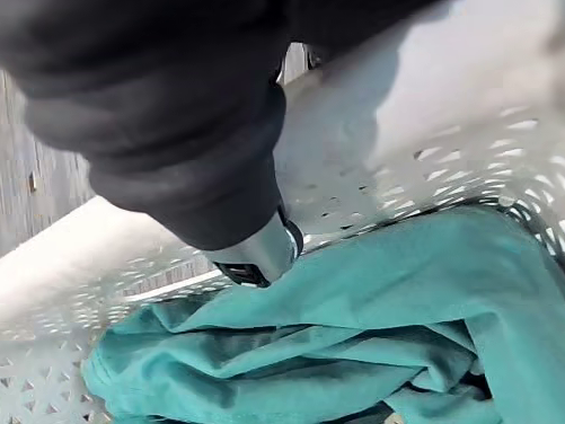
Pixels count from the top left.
Input: Out of the point at <280, 224> and the point at <532, 187>, which is closer in?
Output: the point at <280, 224>
Input: Work out how far the point at <184, 363> is from the camera's viewpoint.
Output: around 6.7 inches
Input: Is the point at <369, 377> less than 3.1 inches out from the lens?
Output: nope
Input: what depth is the point at <455, 151> at
Output: around 3.1 inches
Input: is the point at <241, 248> nearer to camera compared to the point at <308, 361>
Output: yep
Input: what is distance between the point at <241, 248> and the point at <369, 377>
Output: around 4.4 inches
Input: Next, the distance between the point at <455, 151> and the point at <184, 363>.
Output: around 6.2 inches
